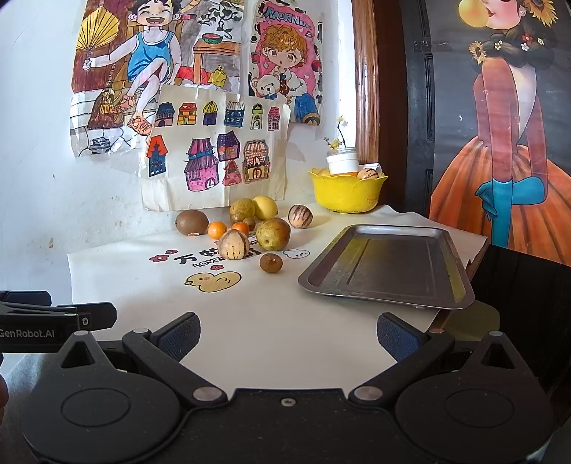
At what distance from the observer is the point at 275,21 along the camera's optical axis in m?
0.562

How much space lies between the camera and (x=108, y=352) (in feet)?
0.212

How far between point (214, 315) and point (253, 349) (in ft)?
0.215

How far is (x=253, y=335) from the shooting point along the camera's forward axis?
0.755ft

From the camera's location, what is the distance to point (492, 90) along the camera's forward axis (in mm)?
593

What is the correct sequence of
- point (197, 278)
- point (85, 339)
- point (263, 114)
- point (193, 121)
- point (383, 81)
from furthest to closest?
point (383, 81), point (263, 114), point (193, 121), point (197, 278), point (85, 339)

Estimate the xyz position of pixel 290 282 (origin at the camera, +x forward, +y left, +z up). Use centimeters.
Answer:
(32.6, -0.6, -6.1)

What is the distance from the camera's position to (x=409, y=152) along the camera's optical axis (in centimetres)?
85.9

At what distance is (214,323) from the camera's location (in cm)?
24.4

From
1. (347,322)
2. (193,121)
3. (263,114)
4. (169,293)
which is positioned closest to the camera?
(347,322)

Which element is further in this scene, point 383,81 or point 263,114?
point 383,81

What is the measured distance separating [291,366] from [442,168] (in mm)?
852

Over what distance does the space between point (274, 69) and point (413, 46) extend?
552 mm

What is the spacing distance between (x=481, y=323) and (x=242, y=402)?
2.639 feet

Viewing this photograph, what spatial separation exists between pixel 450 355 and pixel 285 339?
17.2cm

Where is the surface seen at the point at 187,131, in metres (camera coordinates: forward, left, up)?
(0.501, 0.196, 0.203)

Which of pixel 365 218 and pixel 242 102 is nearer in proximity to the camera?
pixel 242 102

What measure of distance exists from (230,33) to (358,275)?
1.899ft

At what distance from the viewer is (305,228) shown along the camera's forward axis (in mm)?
555

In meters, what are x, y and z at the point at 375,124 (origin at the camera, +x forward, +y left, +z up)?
(0.713, -0.255, 0.309)

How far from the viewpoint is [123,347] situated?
0.069 m

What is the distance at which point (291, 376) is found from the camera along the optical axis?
181mm

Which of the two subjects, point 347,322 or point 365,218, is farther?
point 365,218
